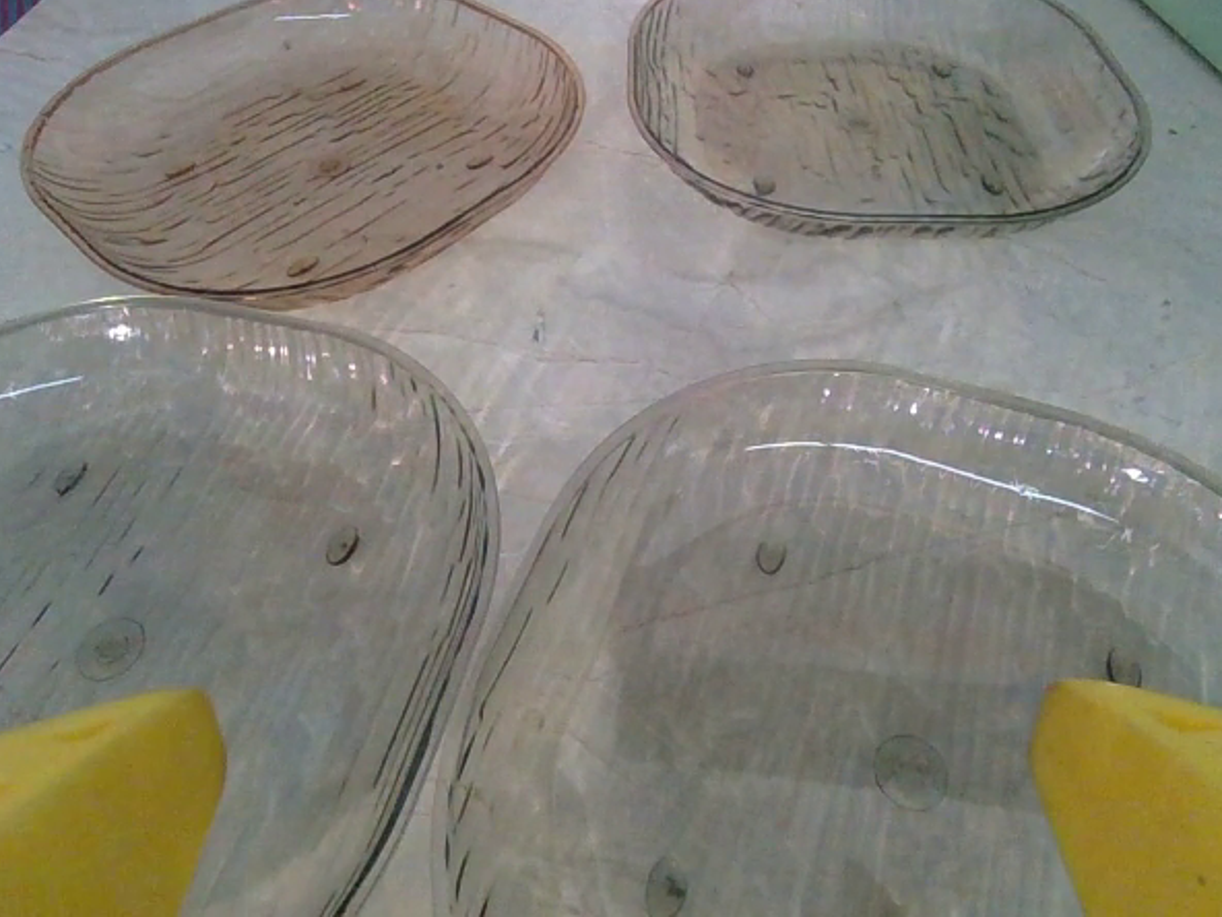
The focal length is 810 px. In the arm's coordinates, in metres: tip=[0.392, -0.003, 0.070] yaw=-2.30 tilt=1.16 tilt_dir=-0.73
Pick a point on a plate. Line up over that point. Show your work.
Plate: pixel (285, 151)
Where the gripper would land: (618, 841)
Error right in the picture ≈ -0.102 m
Error up in the picture ≈ 0.193 m
Picture right, in the arm's axes = (cos(yaw), sin(yaw)) = (cos(-2.30), sin(-2.30)) = (-0.666, -0.746)
Picture up, in the arm's axes = (-sin(yaw), cos(yaw)) = (0.746, -0.666)
Move = error right * picture right + error up * picture up = -0.102 * (-0.666, -0.746) + 0.193 * (0.746, -0.666) = (0.212, -0.052) m
Goal = tip + move = (0.392, -0.003) + (0.212, -0.052) = (0.604, -0.055) m
Distance to move = sqrt(0.212^2 + (-0.052)^2) = 0.218 m
Lined up before the move (within 0.02 m)? 0.218 >= 0.02, so no
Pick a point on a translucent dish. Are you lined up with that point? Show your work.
Translucent dish: pixel (804, 602)
Where the gripper would land: (618, 841)
Error right in the picture ≈ 0.036 m
Error up in the picture ≈ 0.041 m
Picture right, in the arm's axes = (cos(yaw), sin(yaw)) = (cos(-2.30), sin(-2.30)) = (-0.666, -0.746)
Picture up, in the arm's axes = (-sin(yaw), cos(yaw)) = (0.746, -0.666)
Move = error right * picture right + error up * picture up = 0.036 * (-0.666, -0.746) + 0.041 * (0.746, -0.666) = (0.007, -0.054) m
Goal = tip + move = (0.392, -0.003) + (0.007, -0.054) = (0.399, -0.057) m
Distance to move = sqrt(0.007^2 + (-0.054)^2) = 0.054 m
Lined up (within 0.02 m)? 0.054 >= 0.02, so no
